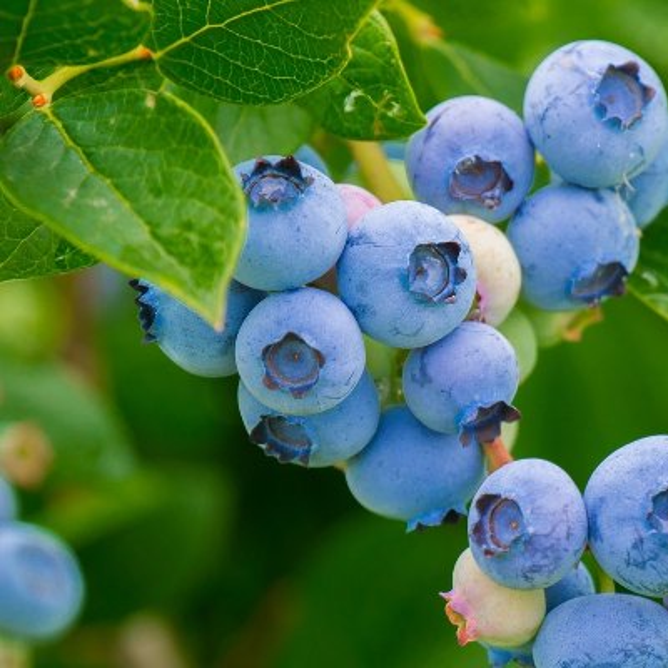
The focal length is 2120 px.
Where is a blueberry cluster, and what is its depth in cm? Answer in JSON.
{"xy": [353, 326], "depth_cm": 21.9}
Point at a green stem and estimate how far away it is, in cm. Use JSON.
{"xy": [69, 74], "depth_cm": 22.2}
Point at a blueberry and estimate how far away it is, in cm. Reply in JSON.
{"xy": [663, 516], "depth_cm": 21.6}
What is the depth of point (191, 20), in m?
0.22
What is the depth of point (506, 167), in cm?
24.3
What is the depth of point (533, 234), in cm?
24.5
